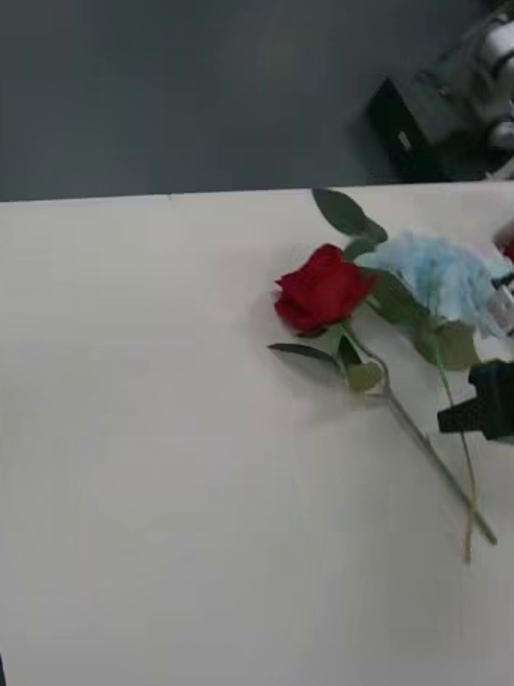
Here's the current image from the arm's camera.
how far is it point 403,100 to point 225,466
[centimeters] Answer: about 221.1 centimeters
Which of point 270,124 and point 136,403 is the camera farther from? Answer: point 270,124
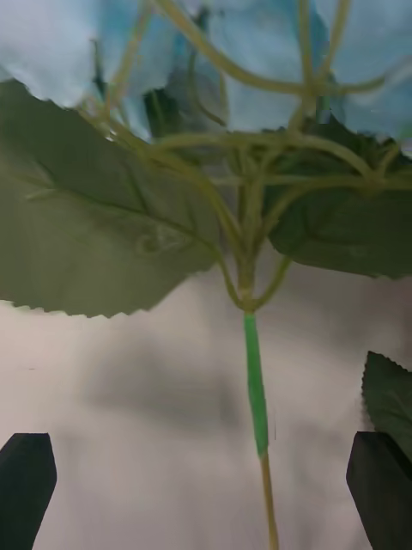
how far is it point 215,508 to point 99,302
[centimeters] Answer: about 9.7 centimeters
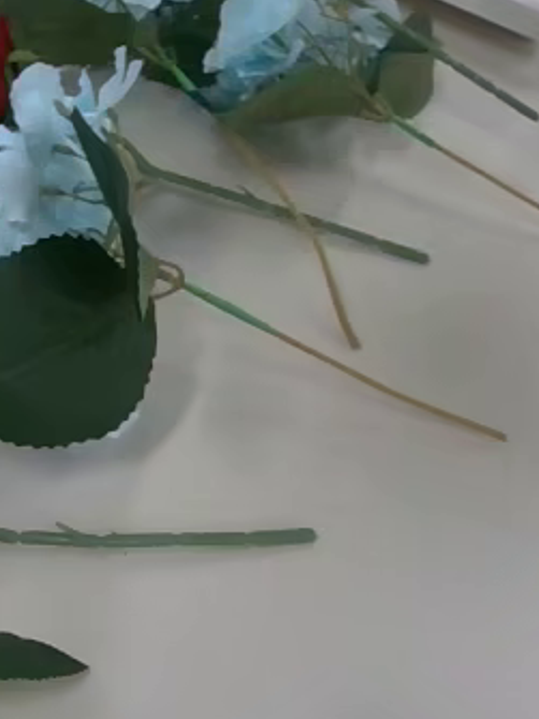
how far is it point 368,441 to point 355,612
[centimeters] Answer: about 8.8 centimeters
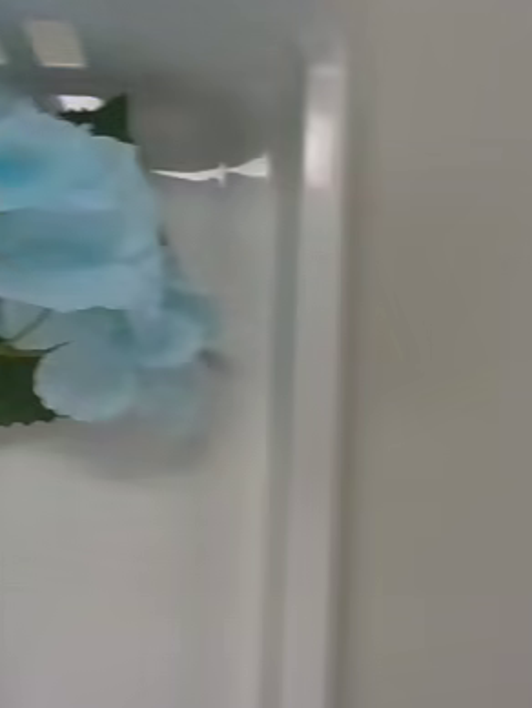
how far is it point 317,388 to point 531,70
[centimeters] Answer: about 14.5 centimeters
